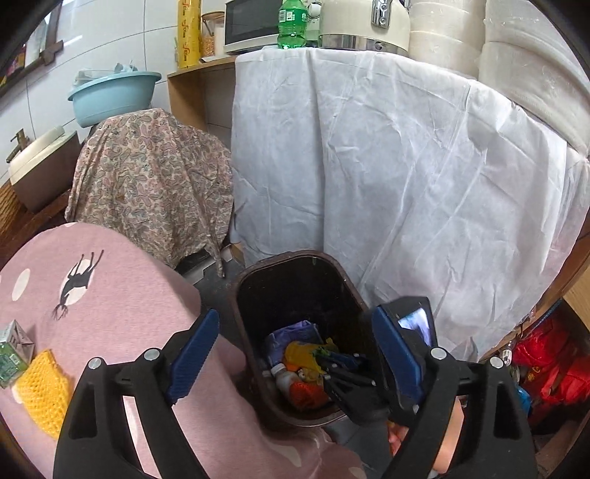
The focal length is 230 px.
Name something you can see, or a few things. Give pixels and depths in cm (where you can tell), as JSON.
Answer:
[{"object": "pink cloth", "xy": [111, 302], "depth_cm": 16.9}, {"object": "yellow net", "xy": [42, 394]}, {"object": "small carton", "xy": [15, 354]}]

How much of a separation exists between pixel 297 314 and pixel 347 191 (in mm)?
355

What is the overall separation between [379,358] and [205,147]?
775 mm

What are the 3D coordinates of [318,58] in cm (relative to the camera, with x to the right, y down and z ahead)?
(3.9, -32.2, 28.4)

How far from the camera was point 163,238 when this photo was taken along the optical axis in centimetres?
65.4

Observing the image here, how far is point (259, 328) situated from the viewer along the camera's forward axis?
1.752 feet

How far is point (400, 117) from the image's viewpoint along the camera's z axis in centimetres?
24.8

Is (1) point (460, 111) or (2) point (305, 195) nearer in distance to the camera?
(1) point (460, 111)

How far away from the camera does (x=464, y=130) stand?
7.74 inches

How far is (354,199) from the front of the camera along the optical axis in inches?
13.72

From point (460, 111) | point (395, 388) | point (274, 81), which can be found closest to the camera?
point (395, 388)

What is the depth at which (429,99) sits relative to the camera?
8.27 inches

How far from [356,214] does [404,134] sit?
0.503ft

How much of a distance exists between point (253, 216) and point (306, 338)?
1.175 ft

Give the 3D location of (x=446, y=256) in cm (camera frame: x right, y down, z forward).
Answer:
(20.9, 1.2, 26.5)

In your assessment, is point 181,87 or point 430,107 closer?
point 430,107

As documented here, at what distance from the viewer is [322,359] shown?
27.1 centimetres

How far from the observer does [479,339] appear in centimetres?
25.6
